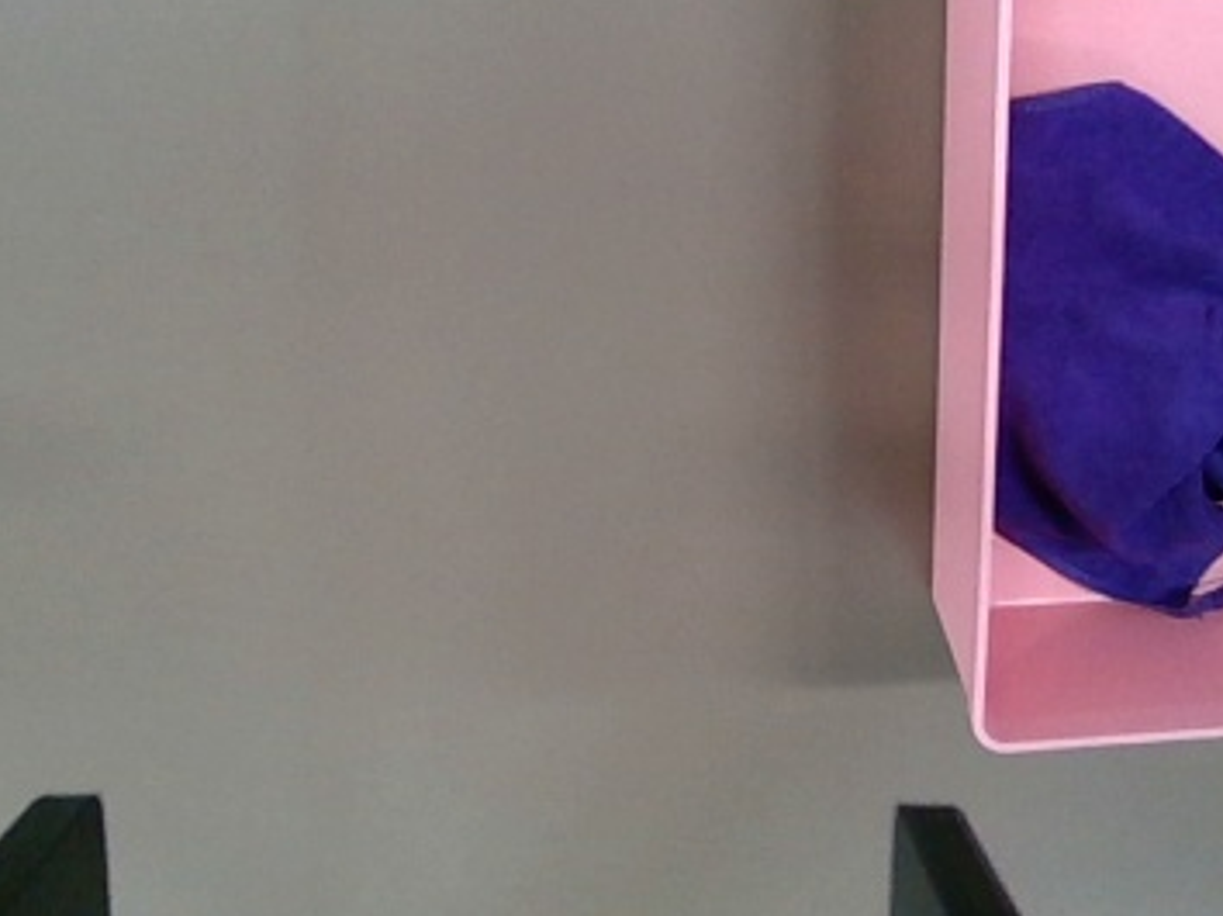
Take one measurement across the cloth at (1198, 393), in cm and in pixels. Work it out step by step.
Physical size ~ 22.1 cm
Edges: (1189, 614), (1209, 144)
Size in the image = sqrt((1209 - 1189)**2 + (614 - 144)**2) = 470 px
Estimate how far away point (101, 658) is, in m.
0.63
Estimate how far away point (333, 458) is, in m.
0.60
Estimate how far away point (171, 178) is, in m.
0.56
